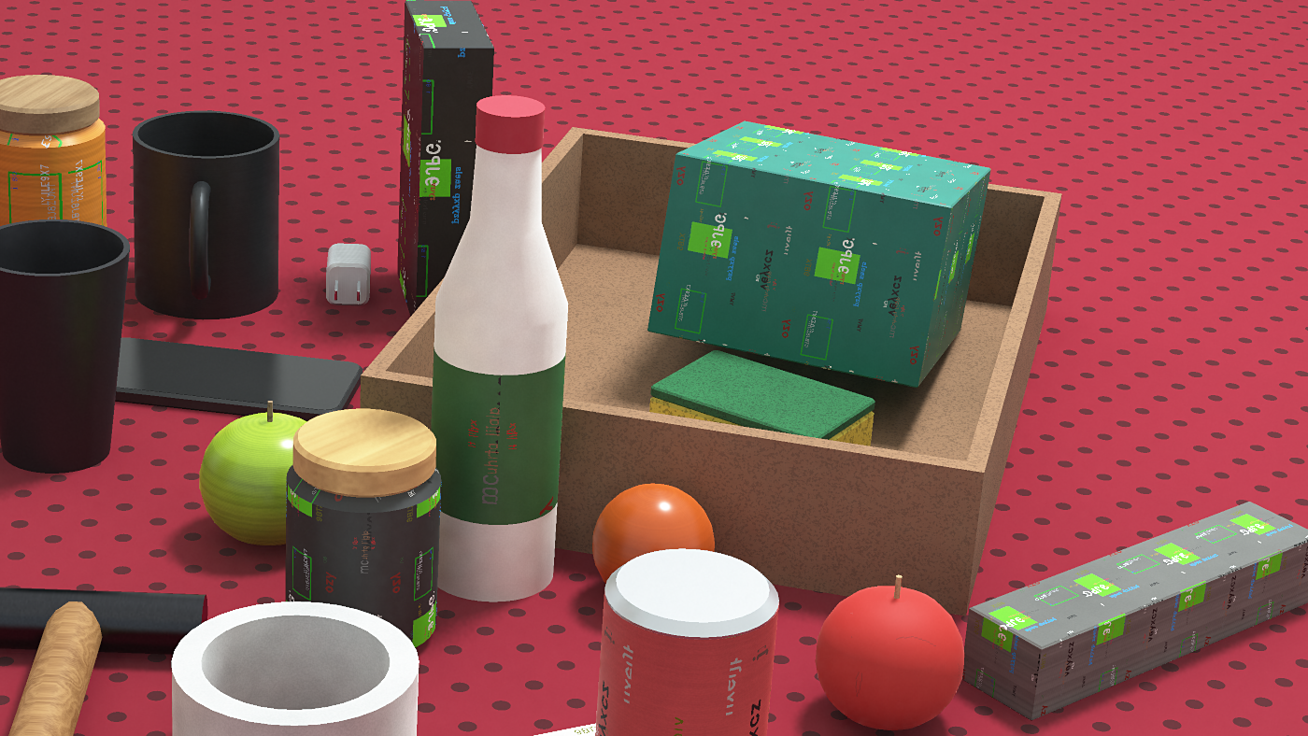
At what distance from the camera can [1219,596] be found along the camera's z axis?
123.5 cm

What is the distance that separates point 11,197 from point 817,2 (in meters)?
0.945

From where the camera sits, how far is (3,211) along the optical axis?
142.5cm

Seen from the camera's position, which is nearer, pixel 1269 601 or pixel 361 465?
pixel 361 465

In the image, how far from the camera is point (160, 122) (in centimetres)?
154.0

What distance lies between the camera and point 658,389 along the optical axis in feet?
4.527

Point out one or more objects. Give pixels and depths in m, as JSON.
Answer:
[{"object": "bottle", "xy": [500, 371], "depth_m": 1.193}, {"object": "charger", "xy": [348, 275], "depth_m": 1.543}]

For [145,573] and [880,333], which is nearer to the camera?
[145,573]

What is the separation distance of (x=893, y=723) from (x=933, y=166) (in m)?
0.465

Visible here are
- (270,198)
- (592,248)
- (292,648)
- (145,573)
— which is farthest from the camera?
(592,248)

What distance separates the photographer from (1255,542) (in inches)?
49.74

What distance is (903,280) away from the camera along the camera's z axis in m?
1.396

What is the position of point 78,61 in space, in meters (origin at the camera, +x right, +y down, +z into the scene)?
(-0.417, -0.222, 1.938)

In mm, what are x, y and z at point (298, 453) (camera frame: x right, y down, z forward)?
(-153, 37, 1153)

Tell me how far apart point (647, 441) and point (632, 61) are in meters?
0.811

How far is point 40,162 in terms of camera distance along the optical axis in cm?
141.1

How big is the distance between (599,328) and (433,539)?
0.383 metres

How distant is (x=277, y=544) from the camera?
1.264 metres
